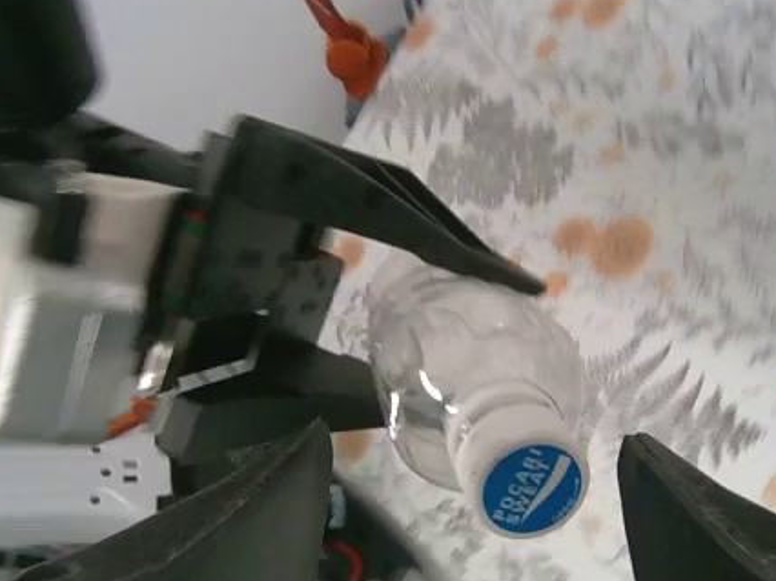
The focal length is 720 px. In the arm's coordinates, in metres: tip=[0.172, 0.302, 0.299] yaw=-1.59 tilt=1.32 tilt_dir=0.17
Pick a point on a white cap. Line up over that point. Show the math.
White cap: pixel (527, 483)
Spot straight below the gripper: (528, 463)
Error right in the picture ~ -0.003 m
Error up in the picture ~ -0.003 m
Picture right, in the arm's axes = (cos(yaw), sin(yaw)) = (cos(-1.59), sin(-1.59)) = (-0.019, -1.000)
Picture up, in the arm's axes = (-sin(yaw), cos(yaw)) = (1.000, -0.019)
Move = error right * picture right + error up * picture up = -0.003 * (-0.019, -1.000) + (-0.003) * (1.000, -0.019) = (-0.003, 0.003) m
Target = tip + move = (0.172, 0.302) + (-0.003, 0.003) = (0.169, 0.305) m
Length of the move = sqrt((-0.003)**2 + 0.003**2) = 0.004 m
Lined up before the move (within 0.02 m)? 0.004 < 0.02, so yes
